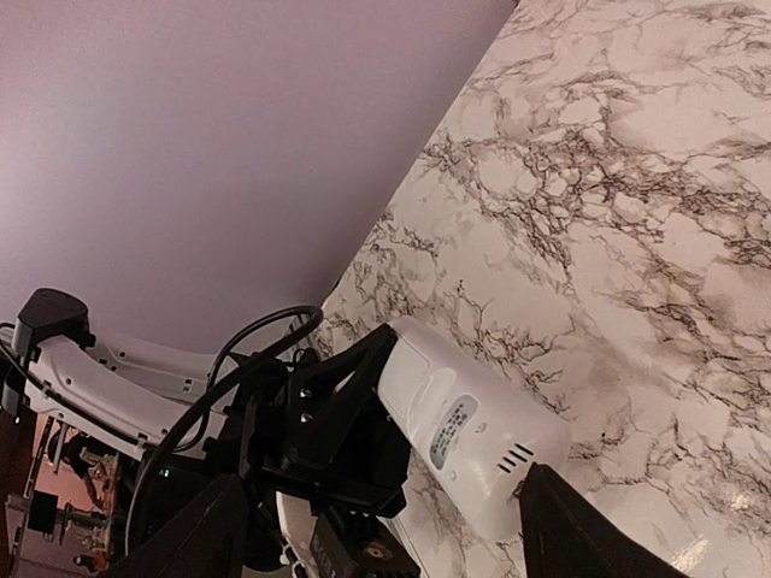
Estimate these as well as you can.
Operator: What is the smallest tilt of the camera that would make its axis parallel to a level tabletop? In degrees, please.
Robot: 33
